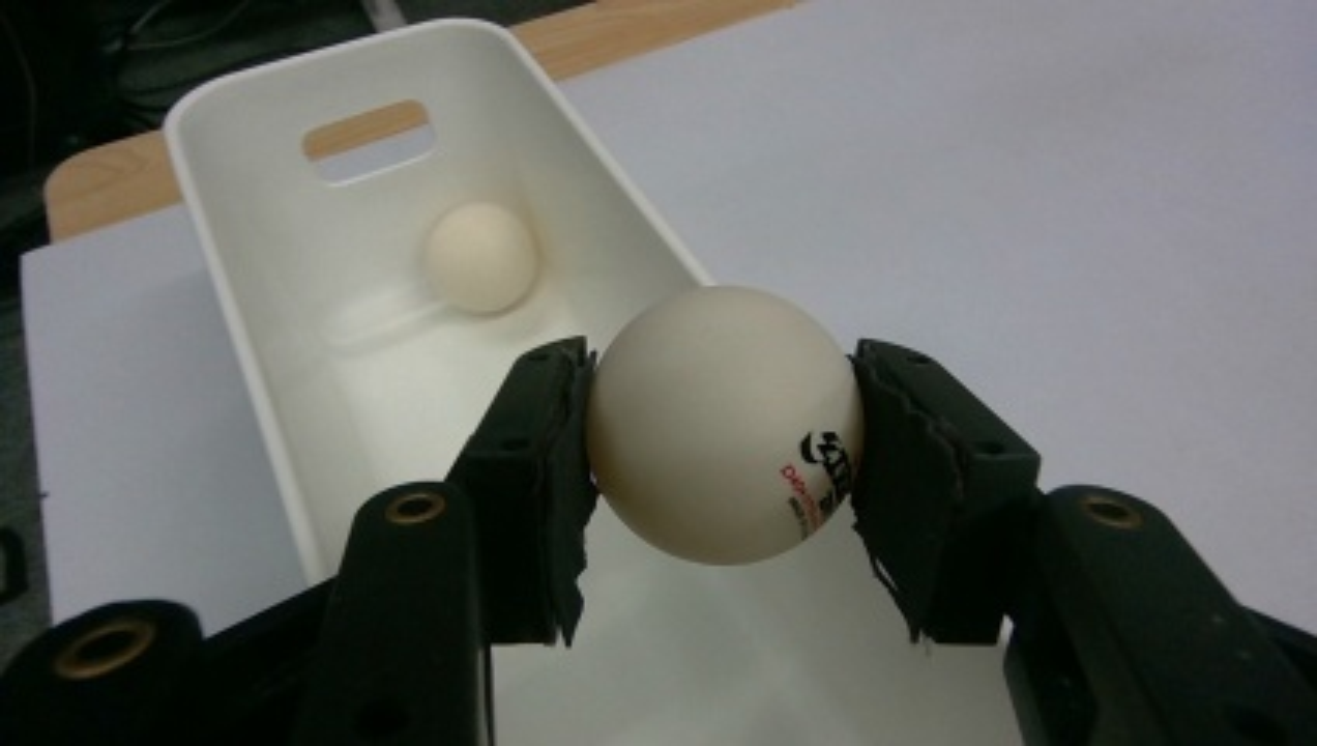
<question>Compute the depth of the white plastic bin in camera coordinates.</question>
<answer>Estimated at 247mm.</answer>
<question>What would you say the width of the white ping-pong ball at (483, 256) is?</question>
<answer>Somewhere near 40mm.</answer>
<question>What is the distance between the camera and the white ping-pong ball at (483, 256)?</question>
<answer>The camera is 238mm from the white ping-pong ball at (483, 256).</answer>
